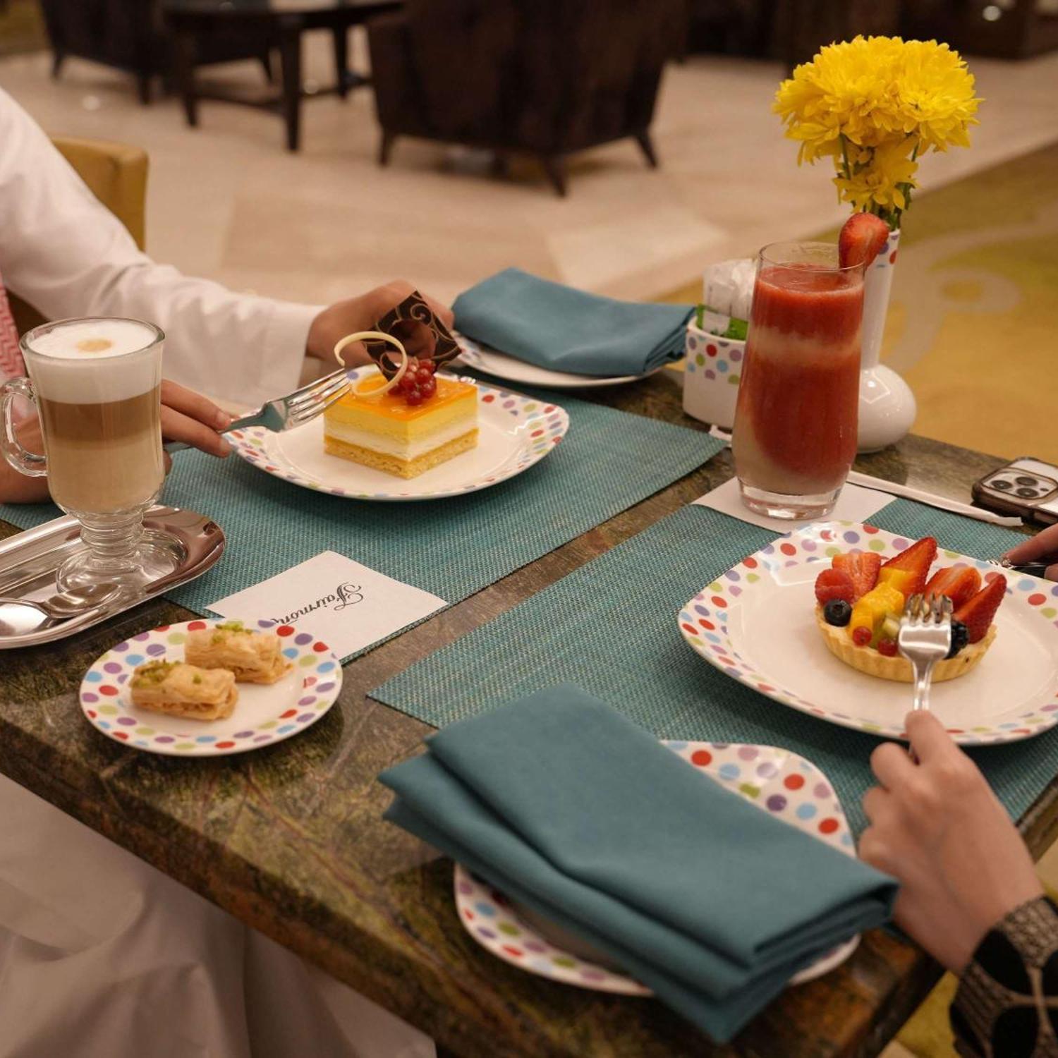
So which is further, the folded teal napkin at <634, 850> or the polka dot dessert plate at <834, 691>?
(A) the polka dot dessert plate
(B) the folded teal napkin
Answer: A
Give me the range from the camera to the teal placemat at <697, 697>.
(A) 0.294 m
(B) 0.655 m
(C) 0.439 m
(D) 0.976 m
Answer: D
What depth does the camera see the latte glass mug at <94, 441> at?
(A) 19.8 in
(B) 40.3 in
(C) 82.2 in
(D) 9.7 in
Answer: B
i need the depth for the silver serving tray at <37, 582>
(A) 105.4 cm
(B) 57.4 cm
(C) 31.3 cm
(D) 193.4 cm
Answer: A
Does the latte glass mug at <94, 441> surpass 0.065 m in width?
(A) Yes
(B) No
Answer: A
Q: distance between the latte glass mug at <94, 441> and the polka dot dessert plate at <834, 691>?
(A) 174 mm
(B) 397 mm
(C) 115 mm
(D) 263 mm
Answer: B
